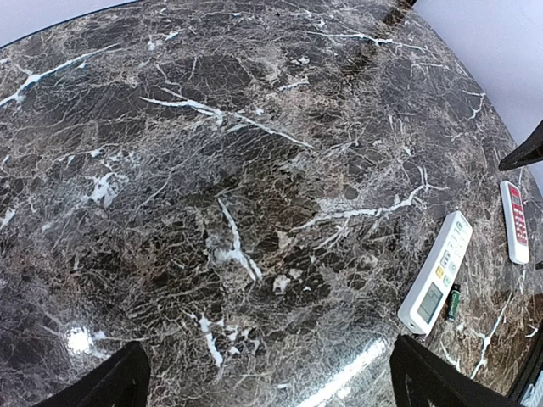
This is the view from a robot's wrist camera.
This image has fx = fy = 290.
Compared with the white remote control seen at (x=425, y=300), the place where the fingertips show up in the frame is lower.
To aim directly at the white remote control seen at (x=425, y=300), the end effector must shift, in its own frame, down.
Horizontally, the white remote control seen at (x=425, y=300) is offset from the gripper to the right.
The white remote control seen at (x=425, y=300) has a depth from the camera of 234 millimetres.
